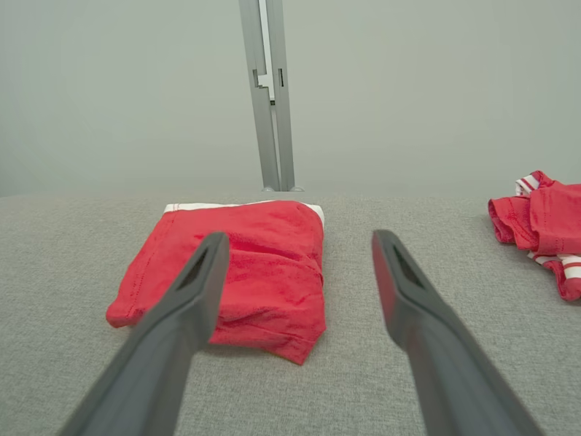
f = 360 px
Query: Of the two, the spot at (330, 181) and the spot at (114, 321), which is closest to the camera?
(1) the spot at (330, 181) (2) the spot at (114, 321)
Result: (2)
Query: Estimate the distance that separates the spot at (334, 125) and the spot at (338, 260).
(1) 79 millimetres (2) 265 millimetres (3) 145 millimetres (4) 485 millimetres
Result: (4)
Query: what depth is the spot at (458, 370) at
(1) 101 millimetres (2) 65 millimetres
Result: (2)
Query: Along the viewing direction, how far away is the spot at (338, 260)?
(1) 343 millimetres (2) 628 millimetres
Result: (1)
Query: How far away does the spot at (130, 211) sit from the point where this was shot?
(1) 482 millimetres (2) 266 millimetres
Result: (1)
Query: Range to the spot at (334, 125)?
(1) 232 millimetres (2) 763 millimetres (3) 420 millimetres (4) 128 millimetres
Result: (2)
